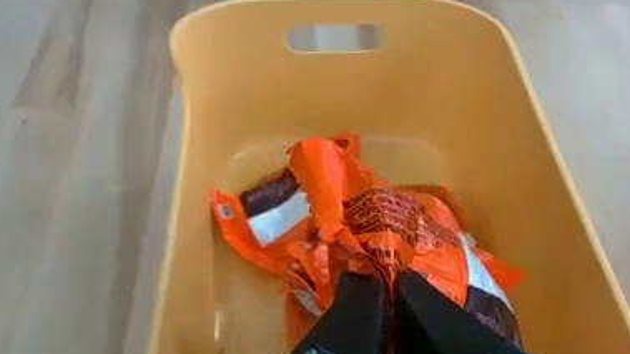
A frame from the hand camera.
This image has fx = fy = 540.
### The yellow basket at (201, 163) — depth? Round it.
~0.25 m

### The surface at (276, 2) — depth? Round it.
~0.25 m

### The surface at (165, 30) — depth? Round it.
~0.37 m

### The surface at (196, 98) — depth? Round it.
~0.24 m

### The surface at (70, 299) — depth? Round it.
~0.24 m

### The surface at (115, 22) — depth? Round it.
~0.37 m

